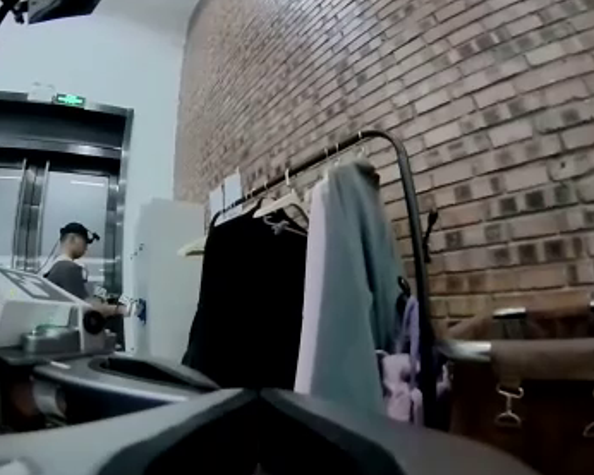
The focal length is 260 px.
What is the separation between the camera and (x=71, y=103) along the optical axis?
6.862 ft

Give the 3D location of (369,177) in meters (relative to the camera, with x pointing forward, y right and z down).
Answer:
(0.619, 0.175, -0.144)

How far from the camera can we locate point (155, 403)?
95mm

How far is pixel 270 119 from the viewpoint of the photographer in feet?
4.529

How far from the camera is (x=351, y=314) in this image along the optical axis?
1.217 feet

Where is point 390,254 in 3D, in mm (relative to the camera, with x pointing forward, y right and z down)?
(587, 215, 37)

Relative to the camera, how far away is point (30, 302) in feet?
0.357

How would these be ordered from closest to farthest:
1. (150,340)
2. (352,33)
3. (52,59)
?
(352,33), (150,340), (52,59)

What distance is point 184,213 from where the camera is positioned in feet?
6.080

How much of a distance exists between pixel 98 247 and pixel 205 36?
8.623 feet

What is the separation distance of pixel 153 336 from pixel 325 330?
64.95 inches

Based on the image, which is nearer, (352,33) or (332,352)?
(332,352)

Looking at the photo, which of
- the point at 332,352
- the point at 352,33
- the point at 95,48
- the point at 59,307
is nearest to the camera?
the point at 59,307

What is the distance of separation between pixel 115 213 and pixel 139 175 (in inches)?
19.37

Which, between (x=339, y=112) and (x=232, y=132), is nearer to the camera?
(x=339, y=112)

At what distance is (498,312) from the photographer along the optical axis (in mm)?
528

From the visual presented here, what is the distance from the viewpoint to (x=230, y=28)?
6.458ft

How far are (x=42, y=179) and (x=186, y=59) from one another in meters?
2.352

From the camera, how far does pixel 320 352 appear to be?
0.395 meters

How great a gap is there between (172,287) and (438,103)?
1.807 meters

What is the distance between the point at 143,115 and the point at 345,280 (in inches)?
129.18

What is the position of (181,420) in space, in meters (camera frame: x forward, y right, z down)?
(0.066, -0.036, 0.059)

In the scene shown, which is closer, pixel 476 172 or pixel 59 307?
pixel 59 307
